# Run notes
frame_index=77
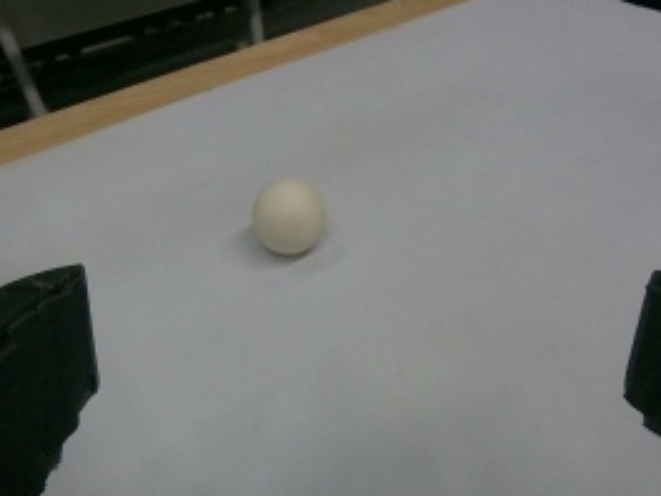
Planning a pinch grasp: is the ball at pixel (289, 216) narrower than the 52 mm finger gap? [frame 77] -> Yes
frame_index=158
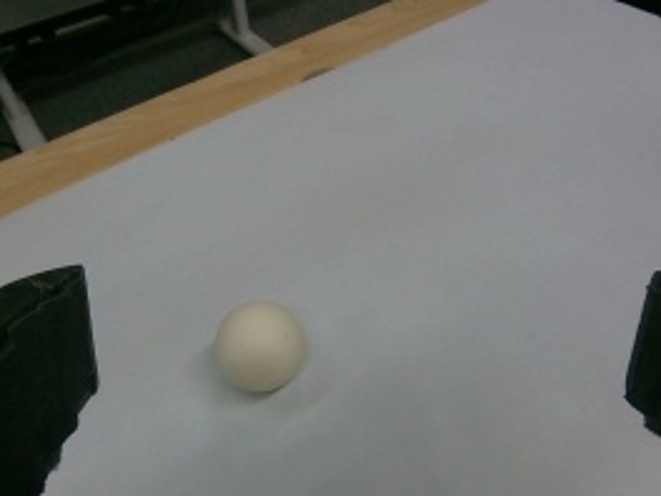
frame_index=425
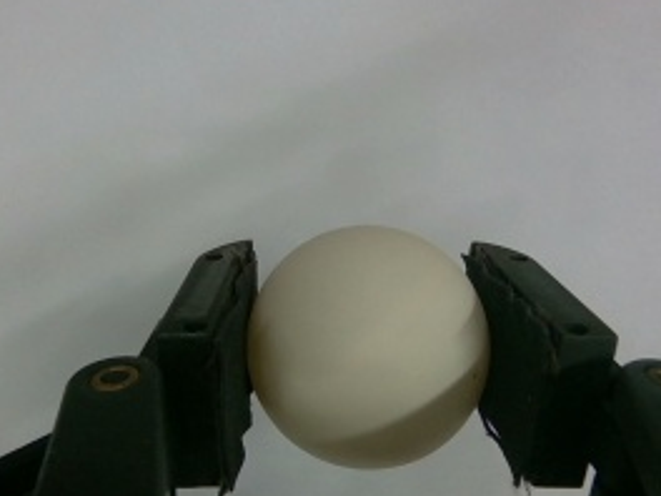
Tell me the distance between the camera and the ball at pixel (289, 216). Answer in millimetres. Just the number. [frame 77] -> 275
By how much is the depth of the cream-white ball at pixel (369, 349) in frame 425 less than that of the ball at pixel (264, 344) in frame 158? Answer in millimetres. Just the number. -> 143
